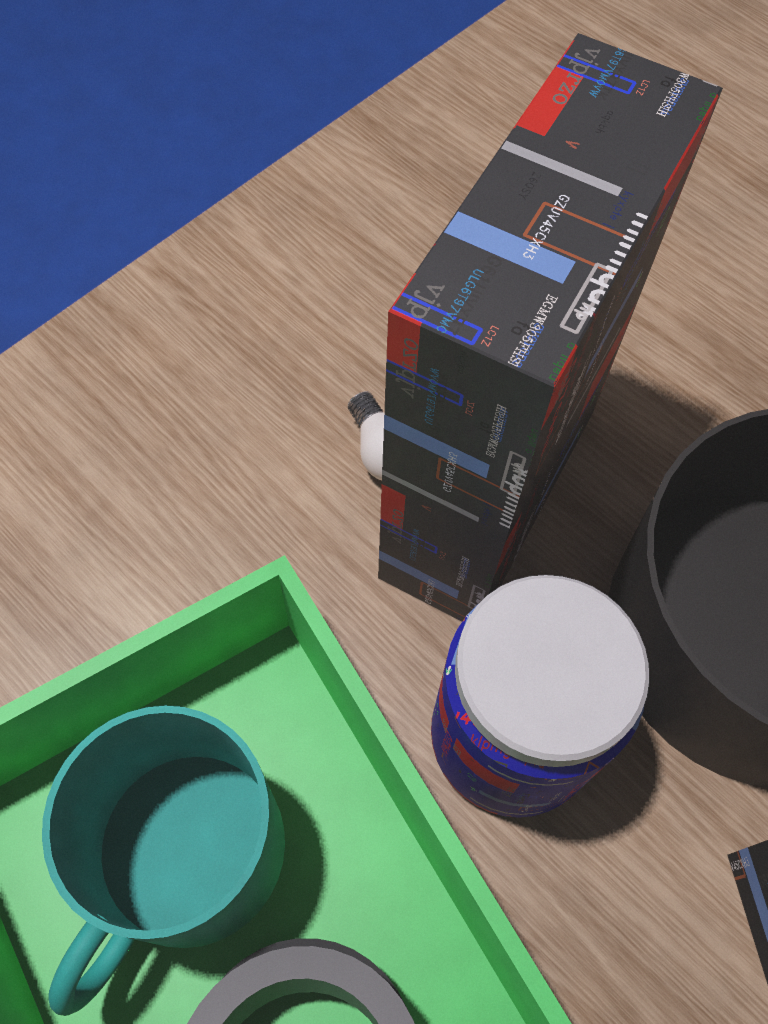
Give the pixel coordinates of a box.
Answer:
[526, 316]

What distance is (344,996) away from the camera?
415 mm

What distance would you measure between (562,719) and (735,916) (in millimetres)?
172

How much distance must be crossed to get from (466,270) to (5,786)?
34.2 centimetres

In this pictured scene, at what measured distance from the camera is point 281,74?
5.237ft

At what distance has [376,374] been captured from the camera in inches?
23.68

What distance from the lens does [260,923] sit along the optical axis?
1.517 feet

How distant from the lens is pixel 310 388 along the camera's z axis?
0.596 m

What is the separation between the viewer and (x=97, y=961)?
43.0 centimetres

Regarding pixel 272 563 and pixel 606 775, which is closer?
pixel 272 563

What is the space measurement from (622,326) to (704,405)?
0.473 ft

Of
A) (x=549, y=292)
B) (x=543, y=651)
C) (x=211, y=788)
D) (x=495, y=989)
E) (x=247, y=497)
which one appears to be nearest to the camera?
(x=549, y=292)

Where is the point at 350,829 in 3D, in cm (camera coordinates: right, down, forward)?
(-1.6, 15.5, 48.2)

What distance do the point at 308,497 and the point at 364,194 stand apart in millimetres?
232

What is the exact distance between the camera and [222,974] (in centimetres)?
45.2

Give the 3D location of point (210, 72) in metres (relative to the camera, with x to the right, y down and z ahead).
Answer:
(-0.281, -0.713, 1.595)

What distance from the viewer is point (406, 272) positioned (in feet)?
2.088

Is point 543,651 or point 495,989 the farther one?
point 495,989

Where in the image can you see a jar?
(537,694)
